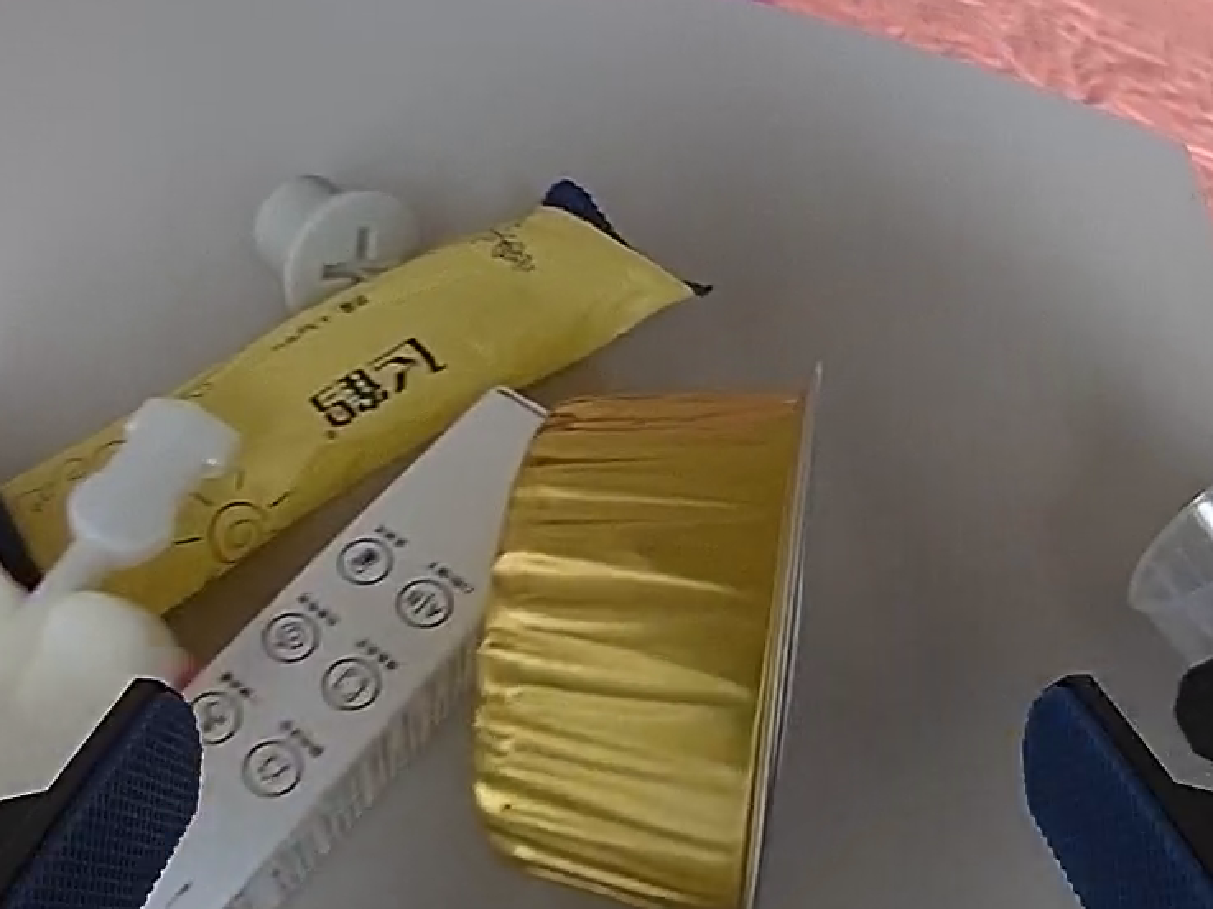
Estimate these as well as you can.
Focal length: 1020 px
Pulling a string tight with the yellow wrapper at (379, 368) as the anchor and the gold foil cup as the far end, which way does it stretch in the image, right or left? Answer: right
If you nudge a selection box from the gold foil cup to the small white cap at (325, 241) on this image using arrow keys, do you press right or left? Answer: left
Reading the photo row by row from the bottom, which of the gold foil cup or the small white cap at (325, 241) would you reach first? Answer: the gold foil cup
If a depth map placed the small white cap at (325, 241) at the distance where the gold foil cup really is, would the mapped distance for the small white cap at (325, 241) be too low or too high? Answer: too low
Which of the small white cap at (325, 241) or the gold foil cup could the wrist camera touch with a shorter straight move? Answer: the gold foil cup
